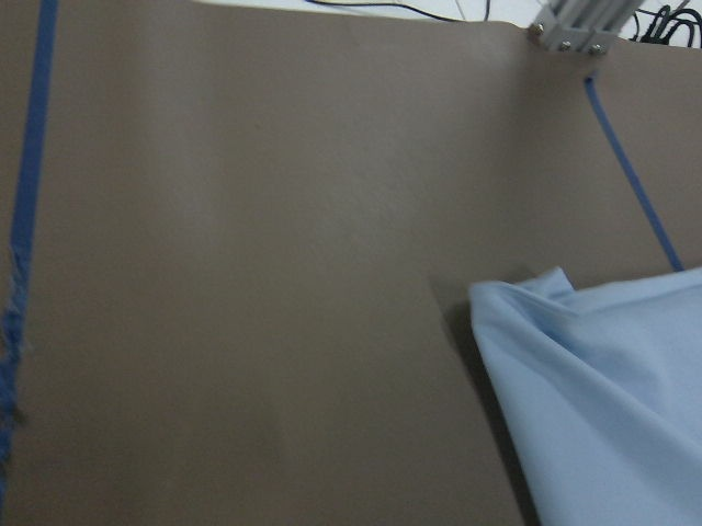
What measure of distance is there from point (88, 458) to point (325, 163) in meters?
0.201

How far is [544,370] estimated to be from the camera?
0.284 meters

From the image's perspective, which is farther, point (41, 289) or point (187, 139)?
point (187, 139)

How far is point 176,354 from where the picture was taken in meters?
0.240

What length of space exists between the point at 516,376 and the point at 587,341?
0.060 metres

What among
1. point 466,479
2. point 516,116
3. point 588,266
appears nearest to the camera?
point 466,479

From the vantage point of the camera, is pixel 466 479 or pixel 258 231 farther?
pixel 258 231

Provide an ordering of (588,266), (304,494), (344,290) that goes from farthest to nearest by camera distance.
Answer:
(588,266) > (344,290) > (304,494)

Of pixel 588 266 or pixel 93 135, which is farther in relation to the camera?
pixel 588 266

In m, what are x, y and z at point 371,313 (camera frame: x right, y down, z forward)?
(0.011, 0.026, 0.276)

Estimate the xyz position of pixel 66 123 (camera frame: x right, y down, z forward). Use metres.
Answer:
(-0.159, -0.080, 0.283)

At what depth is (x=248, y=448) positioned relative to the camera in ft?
0.751

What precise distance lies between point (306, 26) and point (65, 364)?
0.917 feet

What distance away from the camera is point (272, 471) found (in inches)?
8.94

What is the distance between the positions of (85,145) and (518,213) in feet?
0.872

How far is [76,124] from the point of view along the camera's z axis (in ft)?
0.933

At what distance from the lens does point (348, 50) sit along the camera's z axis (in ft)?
1.220

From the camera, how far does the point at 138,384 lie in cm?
23.0

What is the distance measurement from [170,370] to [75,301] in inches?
2.21

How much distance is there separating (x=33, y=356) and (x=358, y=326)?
15.1 centimetres

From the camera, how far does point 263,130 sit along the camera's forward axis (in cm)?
31.7

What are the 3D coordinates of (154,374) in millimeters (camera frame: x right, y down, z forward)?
(-90, 50, 233)

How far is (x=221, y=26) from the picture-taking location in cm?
35.0
